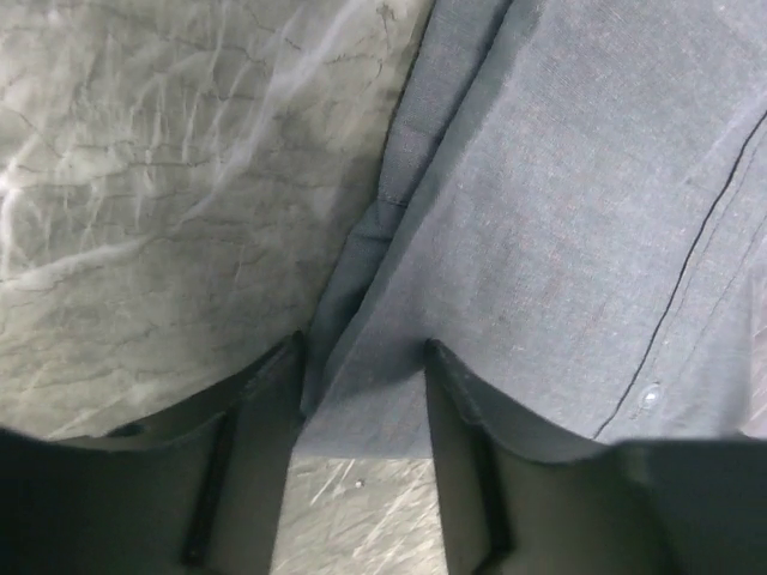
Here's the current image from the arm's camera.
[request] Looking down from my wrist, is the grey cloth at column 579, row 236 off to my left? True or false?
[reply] False
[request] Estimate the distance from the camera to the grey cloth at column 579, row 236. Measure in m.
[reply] 0.16 meters
